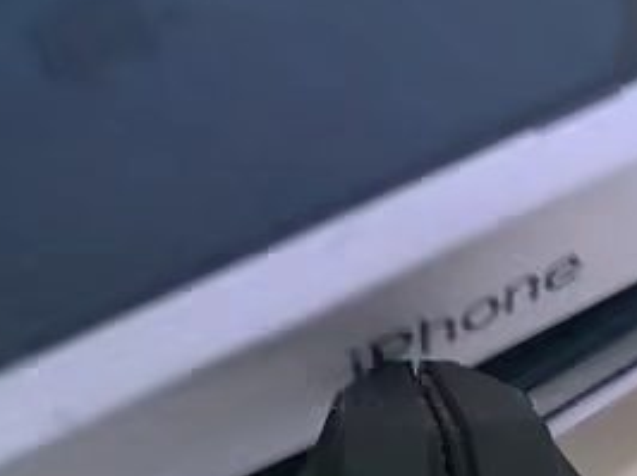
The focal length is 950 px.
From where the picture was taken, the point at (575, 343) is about 0.12 meters away.
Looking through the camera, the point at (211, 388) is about 0.09 meters away.
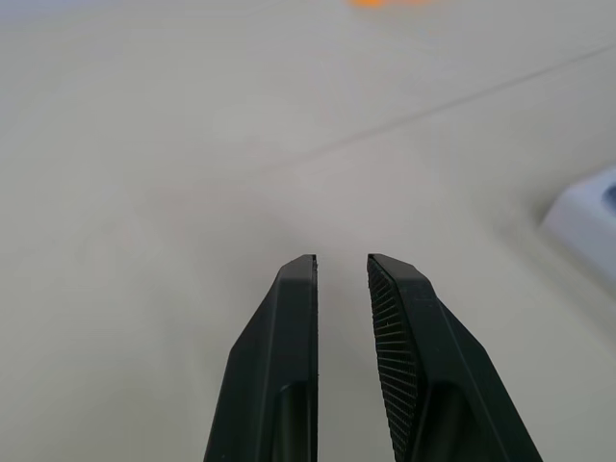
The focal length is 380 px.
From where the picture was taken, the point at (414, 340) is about 0.06 meters away.
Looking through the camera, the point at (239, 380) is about 0.06 meters away.
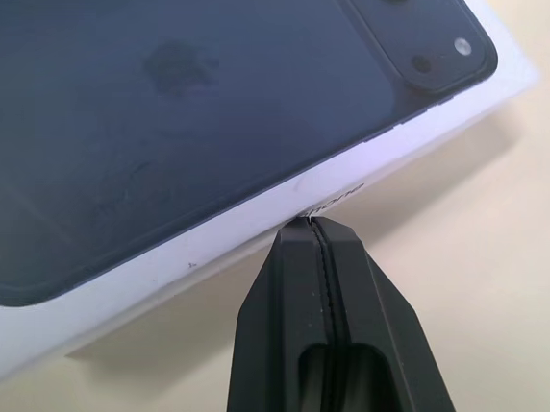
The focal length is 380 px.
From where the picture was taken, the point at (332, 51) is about 0.10 meters away.
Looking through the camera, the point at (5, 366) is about 0.07 meters away.
